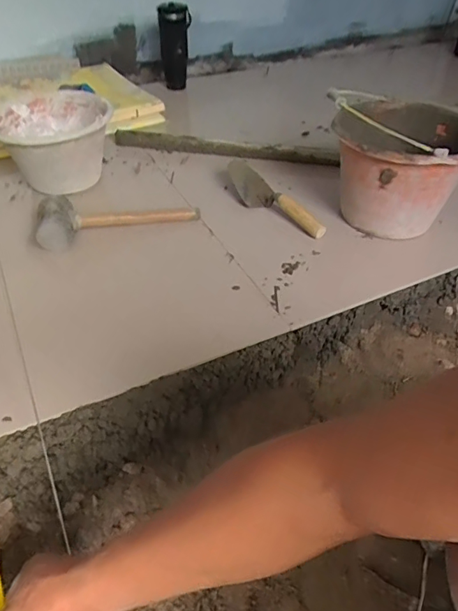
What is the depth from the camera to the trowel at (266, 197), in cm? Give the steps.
Edge pixels: (228, 165), (320, 238)
Real size parallel to the image plane ≈ 24.3 cm
Apparent size = √((320 − 228)² + (238 − 165)²) = 117 px
Focal length ≈ 460 px
Depth = focal length × real size ÷ apparent size = 460 × 24.3 ÷ 117 = 95.5 cm
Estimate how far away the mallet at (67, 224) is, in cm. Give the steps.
Edge pixels: (36, 217), (200, 217)
Real size parallel to the image plane ≈ 31.0 cm
Apparent size = 200 − 36 = 164 px
Depth = focal length × real size ÷ apparent size = 460 × 31.0 ÷ 164 = 87.0 cm
